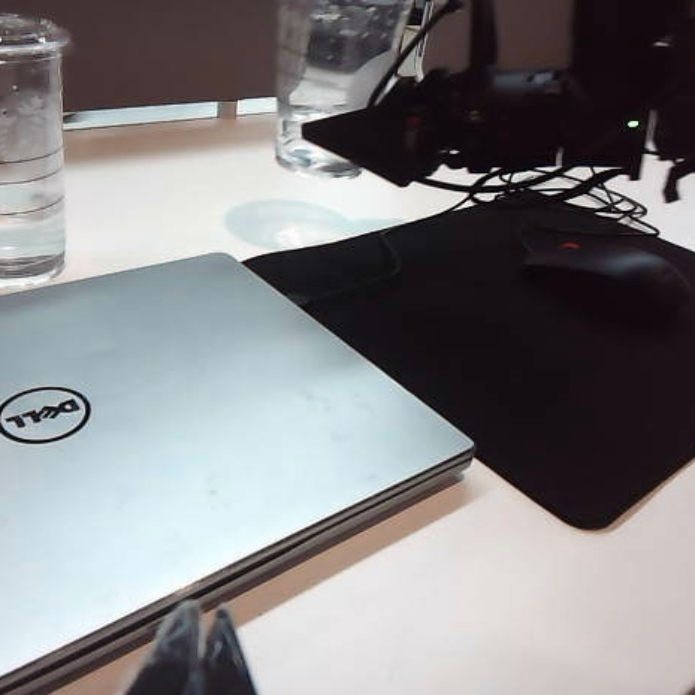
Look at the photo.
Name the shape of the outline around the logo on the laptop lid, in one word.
Circle
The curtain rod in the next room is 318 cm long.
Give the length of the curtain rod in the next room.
318 cm
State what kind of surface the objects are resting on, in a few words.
A pale, smooth desktop
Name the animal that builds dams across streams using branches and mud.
The beaver
By how much should the gripper move forward to bring its tips level with the cup located at (332, 76)? Give it in inches.
about 15.2 in
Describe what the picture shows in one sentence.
A closed silver Dell laptop sits on a pale desk beside a black mouse pad with a dark mouse, with clear containers and tangled cables behind.
How much should the claw move across and up or down to aim at the cup located at (332, 76)? Give it in inches.
right 1.7 in / up 1.2 in
